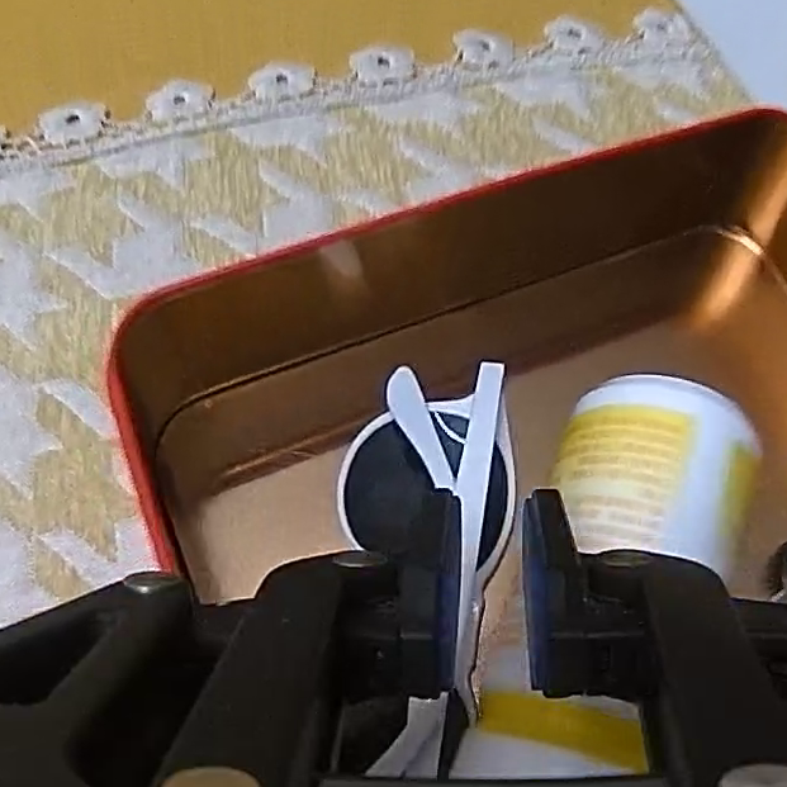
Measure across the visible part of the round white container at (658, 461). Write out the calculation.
Physical size ~ 4.3 cm
Edge pixels: (558, 451), (753, 486)
Size in pixels = sqrt((753 - 558)**2 + (486 - 451)**2) = 198 px
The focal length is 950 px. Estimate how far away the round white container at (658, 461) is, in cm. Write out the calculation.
Depth = focal length * physical size / size in pixels = 950 * 4.3 / 198 = 20.6 cm
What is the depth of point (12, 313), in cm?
25.1
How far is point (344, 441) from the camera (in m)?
0.238
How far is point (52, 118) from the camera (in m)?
0.288
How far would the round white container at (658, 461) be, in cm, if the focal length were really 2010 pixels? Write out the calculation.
Depth = focal length * physical size / size in pixels = 2010 * 4.3 / 198 = 43.7 cm
